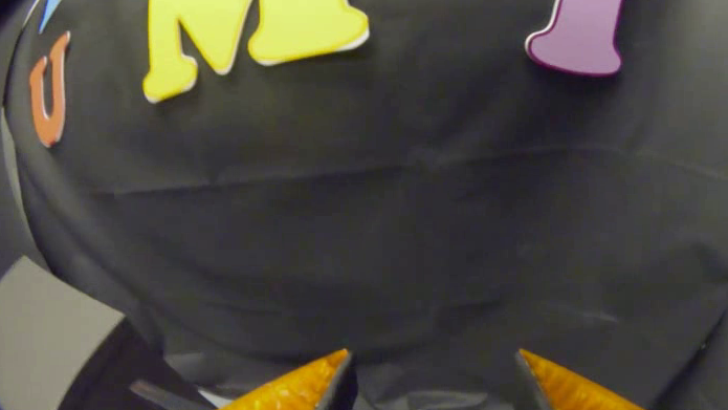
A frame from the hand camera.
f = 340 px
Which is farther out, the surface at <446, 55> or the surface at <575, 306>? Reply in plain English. The surface at <575, 306> is further.
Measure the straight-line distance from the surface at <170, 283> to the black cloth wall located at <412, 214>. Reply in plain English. ~616 mm
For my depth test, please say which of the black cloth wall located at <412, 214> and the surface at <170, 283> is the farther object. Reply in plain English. The surface at <170, 283> is farther.
